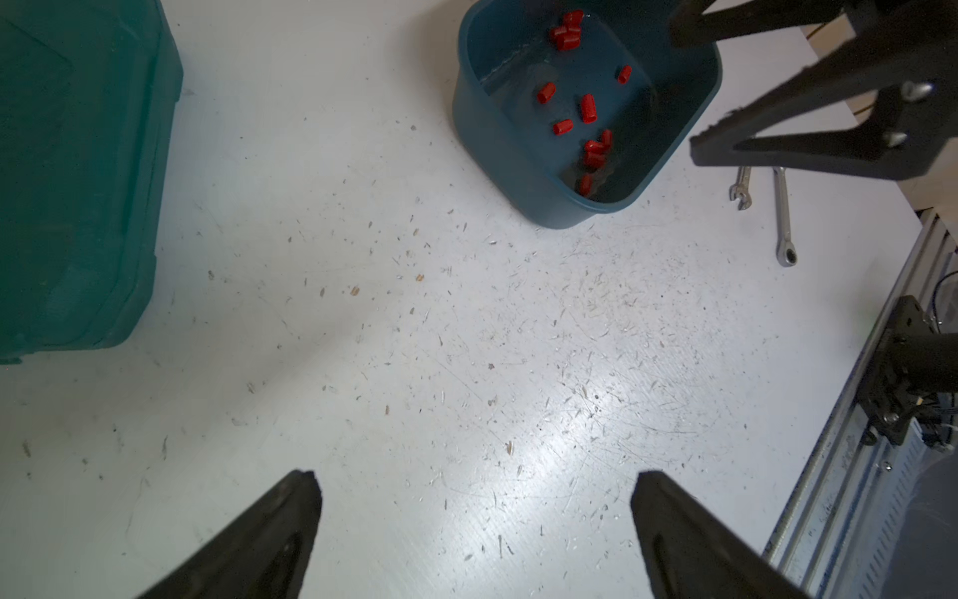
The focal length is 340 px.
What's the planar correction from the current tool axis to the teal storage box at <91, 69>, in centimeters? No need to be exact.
left: 18 centimeters / up: 11 centimeters

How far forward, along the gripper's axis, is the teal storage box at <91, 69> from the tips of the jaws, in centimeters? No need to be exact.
12 centimeters

